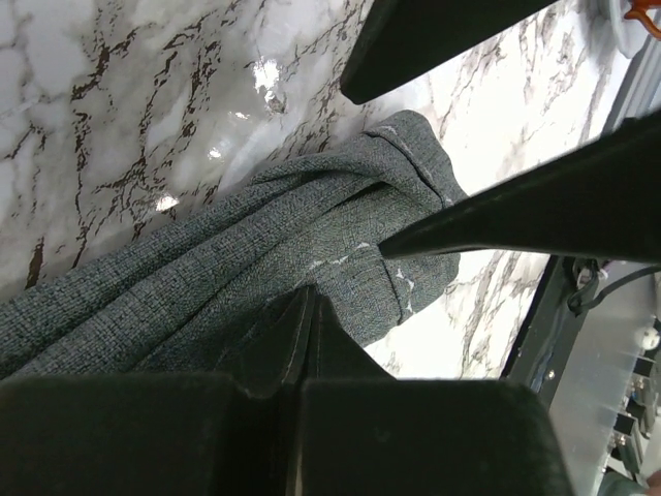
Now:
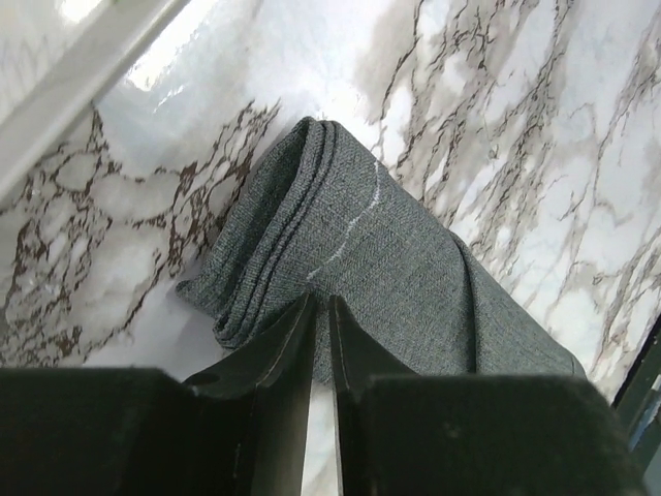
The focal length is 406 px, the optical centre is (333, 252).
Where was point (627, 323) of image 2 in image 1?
[488, 337]
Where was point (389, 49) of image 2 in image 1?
out of view
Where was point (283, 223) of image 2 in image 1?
moved
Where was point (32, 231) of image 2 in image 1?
out of view
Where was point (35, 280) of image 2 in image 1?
out of view
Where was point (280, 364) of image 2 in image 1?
on the gripper
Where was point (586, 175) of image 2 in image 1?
hidden
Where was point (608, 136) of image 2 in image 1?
[451, 111]
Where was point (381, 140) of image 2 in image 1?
[22, 38]
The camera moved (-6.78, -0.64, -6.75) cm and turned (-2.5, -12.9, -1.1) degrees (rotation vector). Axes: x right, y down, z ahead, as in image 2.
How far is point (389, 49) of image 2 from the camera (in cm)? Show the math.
Same point in image 1: out of view, so can't triangulate
Depth by eye ≈ 16.2 cm
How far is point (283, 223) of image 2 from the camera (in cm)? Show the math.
Same point in image 1: it moved, so can't triangulate
Depth by eye ≈ 13.2 cm
